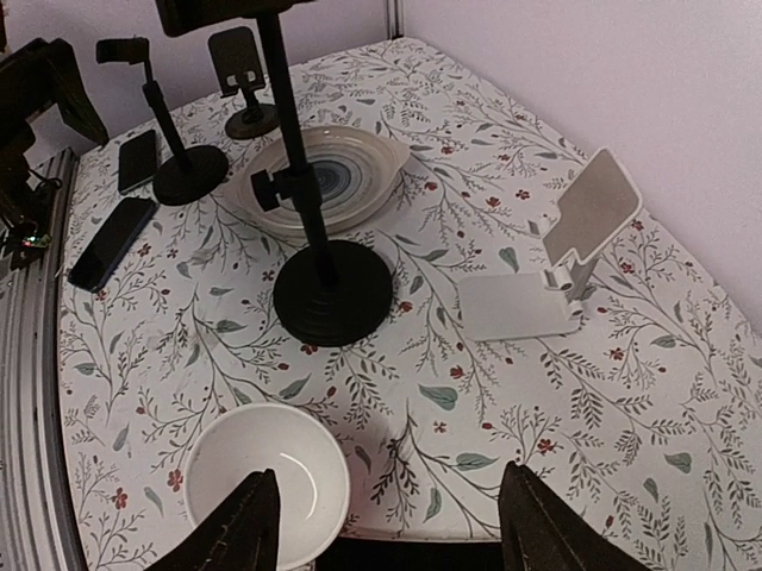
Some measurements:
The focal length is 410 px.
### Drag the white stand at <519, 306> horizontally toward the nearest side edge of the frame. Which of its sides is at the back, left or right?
left

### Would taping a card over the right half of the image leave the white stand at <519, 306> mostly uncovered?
no

